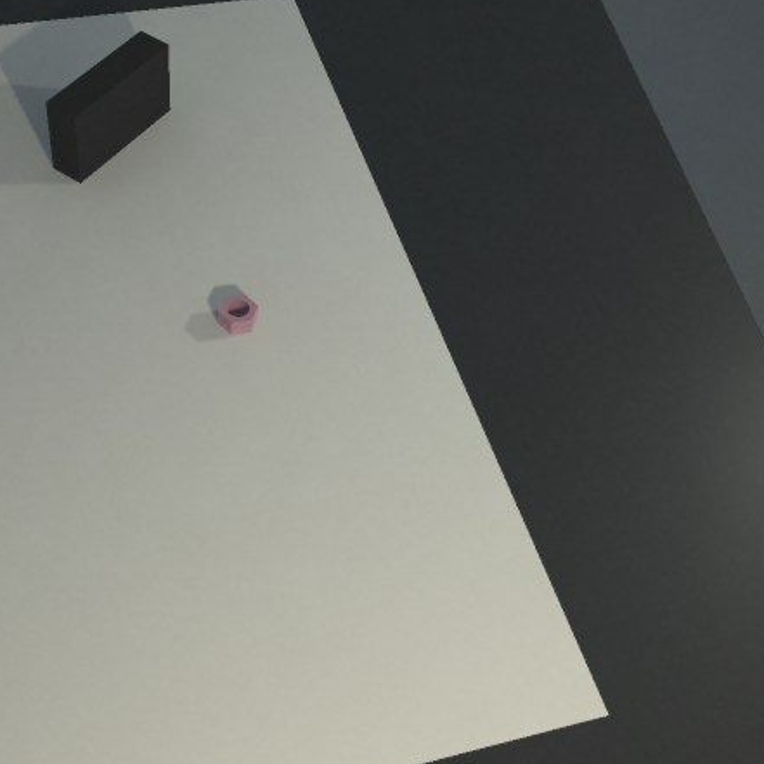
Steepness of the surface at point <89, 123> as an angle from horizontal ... 90°
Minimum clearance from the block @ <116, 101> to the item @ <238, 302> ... 5.1 in
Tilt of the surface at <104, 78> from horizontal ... 1°
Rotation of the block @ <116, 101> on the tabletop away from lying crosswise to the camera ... 58°
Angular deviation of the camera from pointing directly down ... 39°
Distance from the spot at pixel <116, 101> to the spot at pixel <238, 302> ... 5.9 in
